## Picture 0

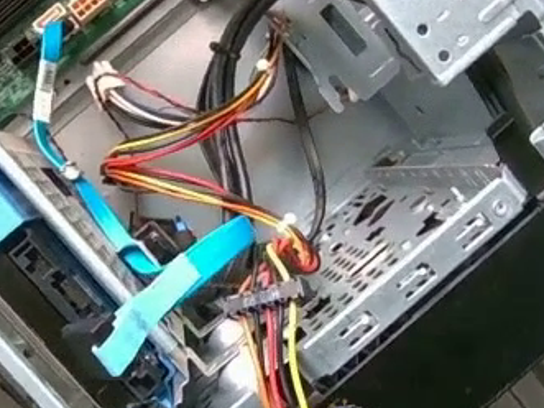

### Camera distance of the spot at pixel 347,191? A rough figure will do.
357 mm.

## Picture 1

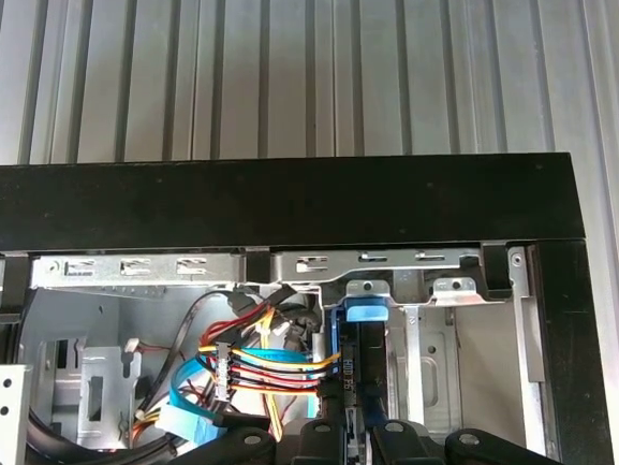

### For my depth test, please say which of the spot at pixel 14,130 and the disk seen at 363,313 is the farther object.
The spot at pixel 14,130.

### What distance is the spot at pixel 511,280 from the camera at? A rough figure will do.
162 mm.

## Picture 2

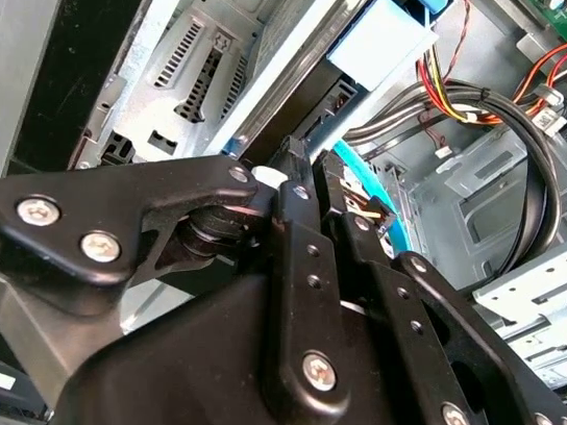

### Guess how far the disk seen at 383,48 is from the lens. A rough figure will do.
133 mm.

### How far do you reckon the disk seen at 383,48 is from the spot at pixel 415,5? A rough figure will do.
16 mm.

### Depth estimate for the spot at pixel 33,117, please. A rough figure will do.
139 mm.

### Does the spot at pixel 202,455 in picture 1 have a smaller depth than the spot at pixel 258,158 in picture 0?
Yep.

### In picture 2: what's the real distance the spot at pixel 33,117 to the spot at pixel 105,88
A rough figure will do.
28 mm.

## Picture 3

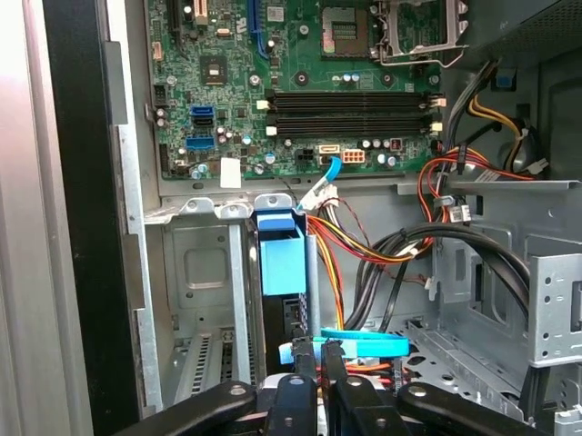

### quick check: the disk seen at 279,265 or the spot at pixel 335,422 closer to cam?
The spot at pixel 335,422.

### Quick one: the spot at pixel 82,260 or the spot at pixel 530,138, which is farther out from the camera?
The spot at pixel 530,138.

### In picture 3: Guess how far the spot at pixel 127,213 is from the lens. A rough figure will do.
148 mm.

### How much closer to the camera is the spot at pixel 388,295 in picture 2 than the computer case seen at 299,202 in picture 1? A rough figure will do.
71 mm.

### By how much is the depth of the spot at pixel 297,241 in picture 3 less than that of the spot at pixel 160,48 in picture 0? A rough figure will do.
169 mm.

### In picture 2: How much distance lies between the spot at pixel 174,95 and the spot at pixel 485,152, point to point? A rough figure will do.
204 mm.

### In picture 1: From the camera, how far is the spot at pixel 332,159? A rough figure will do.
167 mm.

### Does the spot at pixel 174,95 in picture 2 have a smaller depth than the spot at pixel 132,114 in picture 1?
Yep.

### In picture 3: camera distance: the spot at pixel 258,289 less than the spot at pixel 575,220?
Yep.

